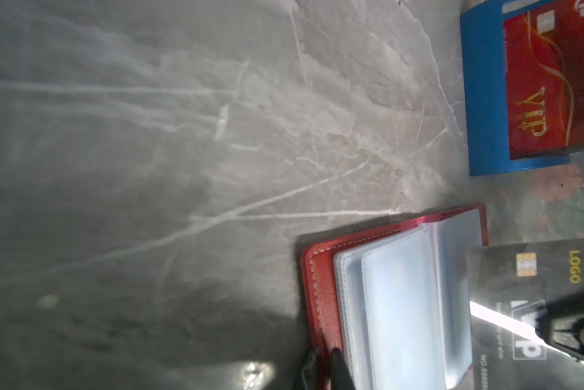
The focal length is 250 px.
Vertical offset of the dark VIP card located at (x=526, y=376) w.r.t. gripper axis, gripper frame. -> 3.7 centimetres down
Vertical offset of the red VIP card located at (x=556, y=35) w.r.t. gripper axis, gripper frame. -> 11.6 centimetres up
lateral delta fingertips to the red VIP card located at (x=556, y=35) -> 14.4 centimetres to the right
